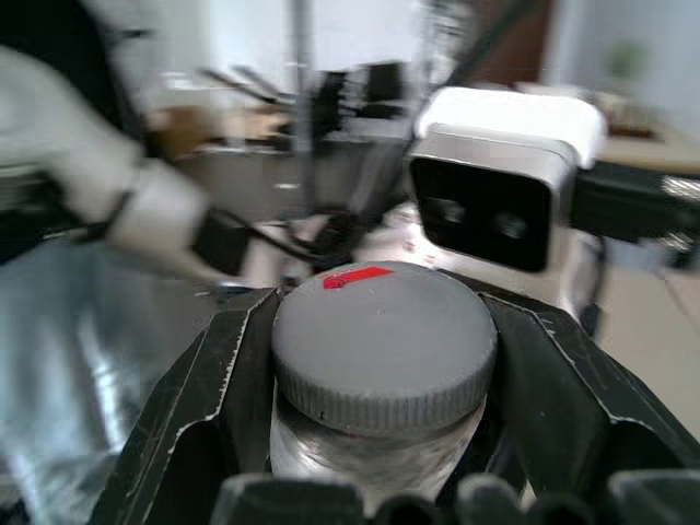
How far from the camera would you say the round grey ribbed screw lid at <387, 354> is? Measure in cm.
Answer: 8.0 cm.
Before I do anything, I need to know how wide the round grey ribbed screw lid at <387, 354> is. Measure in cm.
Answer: Best guess: 4.1 cm.
